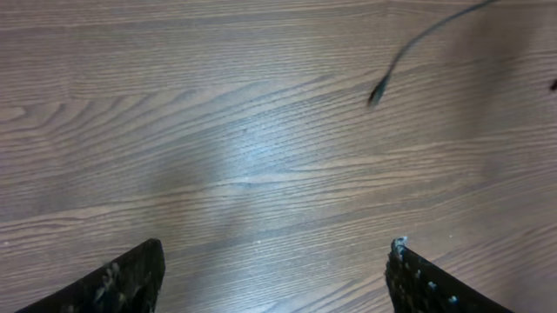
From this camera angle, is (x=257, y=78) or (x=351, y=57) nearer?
(x=257, y=78)

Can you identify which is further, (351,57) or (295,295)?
(351,57)

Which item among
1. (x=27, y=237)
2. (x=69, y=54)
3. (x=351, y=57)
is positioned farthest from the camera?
(x=351, y=57)

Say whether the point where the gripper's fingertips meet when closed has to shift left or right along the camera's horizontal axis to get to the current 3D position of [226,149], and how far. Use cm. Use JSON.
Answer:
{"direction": "left", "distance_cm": 6.6}

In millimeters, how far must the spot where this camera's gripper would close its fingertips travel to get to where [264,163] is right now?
273

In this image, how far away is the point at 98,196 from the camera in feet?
1.062

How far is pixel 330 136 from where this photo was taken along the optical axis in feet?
1.272

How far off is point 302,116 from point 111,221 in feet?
0.871

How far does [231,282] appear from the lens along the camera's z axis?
0.348 meters

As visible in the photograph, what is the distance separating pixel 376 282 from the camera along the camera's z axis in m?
0.389

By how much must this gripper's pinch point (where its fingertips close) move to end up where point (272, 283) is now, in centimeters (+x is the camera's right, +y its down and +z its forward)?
(-0.8, 12.7, 26.4)

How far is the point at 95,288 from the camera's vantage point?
0.202 ft

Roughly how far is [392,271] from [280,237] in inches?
11.13

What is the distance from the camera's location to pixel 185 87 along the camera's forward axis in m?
0.352

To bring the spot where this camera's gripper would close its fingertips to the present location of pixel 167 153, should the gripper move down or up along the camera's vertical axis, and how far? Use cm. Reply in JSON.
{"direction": "up", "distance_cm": 3.8}

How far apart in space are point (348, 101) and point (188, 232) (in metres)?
0.273

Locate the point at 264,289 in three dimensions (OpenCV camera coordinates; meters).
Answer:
(-0.020, 0.167, 0.356)

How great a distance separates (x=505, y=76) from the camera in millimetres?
457

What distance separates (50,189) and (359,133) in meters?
0.386

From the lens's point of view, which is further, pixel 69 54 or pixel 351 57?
pixel 351 57

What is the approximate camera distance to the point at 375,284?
388 mm

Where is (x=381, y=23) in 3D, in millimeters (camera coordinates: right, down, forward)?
(151, -197, 416)

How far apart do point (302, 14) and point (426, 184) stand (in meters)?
0.302

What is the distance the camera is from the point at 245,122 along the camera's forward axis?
0.365m

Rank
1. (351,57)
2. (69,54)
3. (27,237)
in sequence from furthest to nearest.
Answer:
(351,57), (69,54), (27,237)

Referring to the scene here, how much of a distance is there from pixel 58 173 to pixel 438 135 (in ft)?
1.649

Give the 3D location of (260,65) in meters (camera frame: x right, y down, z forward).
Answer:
(-0.025, -0.121, 0.374)
